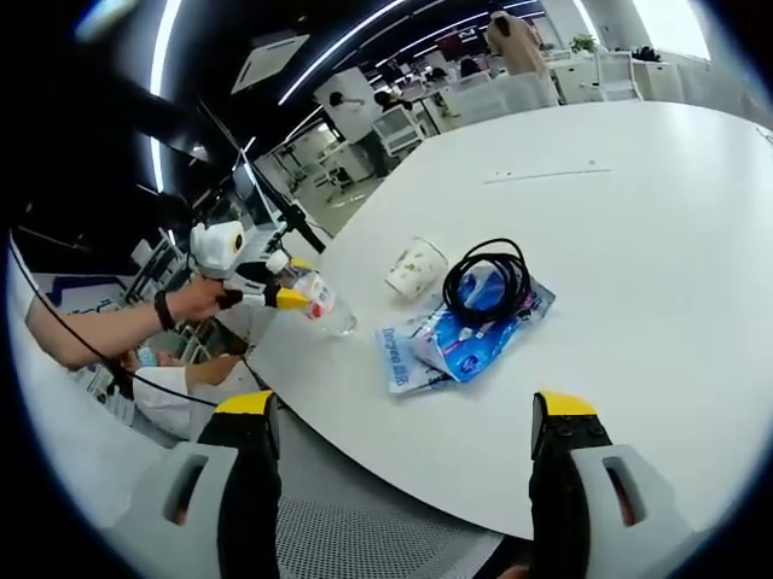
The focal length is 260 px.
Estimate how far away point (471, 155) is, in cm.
68.7
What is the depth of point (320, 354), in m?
0.417
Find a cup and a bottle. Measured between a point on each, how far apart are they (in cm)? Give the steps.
Cup: pixel (423, 262), depth ≈ 35.7 cm
Bottle: pixel (329, 310), depth ≈ 36.9 cm
Difference in the image plane ≈ 15.5 cm
Depth difference = 36.9 - 35.7 = 1.2 cm
Distance = sqrt(difference in the image plane^2 + depth difference^2) = sqrt(15.5^2 + 1.2^2) = 15.5 cm
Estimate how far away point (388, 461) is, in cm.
22.8
